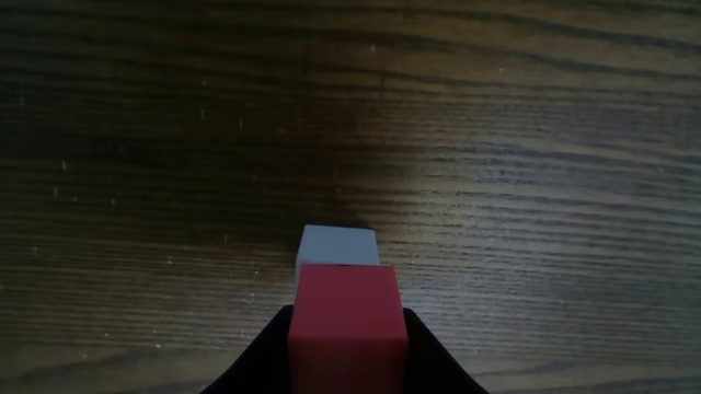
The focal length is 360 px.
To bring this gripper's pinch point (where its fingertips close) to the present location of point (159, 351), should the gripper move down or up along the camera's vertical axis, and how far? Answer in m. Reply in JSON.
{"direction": "down", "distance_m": 0.029}

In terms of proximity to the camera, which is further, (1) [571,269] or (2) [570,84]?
(1) [571,269]

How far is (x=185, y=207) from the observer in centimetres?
12.9

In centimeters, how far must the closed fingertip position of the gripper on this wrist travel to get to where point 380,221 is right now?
4.5

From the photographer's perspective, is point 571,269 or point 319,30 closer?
point 319,30

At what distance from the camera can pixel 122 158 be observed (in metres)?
0.123

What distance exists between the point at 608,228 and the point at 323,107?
114 millimetres

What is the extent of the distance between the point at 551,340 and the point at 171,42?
0.597 ft

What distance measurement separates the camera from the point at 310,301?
3.37 inches

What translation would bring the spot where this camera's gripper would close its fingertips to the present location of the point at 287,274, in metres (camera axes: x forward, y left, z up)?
(0.041, 0.022, 0.006)

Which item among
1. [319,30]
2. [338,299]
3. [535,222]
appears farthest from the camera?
[535,222]

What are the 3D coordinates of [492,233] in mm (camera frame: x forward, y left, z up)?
(132, -56, -13)

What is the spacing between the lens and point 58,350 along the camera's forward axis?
149mm

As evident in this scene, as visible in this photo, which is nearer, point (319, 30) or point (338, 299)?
point (338, 299)

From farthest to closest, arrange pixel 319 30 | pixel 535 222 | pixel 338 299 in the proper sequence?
1. pixel 535 222
2. pixel 319 30
3. pixel 338 299

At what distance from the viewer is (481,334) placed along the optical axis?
0.146m

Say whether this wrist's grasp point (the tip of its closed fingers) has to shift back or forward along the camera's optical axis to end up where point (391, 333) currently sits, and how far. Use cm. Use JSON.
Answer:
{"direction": "back", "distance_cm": 1.9}

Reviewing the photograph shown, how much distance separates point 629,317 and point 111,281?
0.209m

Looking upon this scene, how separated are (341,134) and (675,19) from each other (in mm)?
109

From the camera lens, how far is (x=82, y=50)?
0.112 meters

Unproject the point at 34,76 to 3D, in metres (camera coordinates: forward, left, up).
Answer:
(0.115, 0.100, 0.040)

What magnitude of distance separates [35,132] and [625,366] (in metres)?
0.248

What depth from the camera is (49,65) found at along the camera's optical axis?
114 millimetres

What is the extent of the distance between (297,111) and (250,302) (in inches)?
3.05

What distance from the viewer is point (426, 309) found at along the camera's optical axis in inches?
5.60

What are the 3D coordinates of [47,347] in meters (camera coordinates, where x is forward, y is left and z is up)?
(0.149, 0.125, -0.063)

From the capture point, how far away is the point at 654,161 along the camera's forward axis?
123 mm
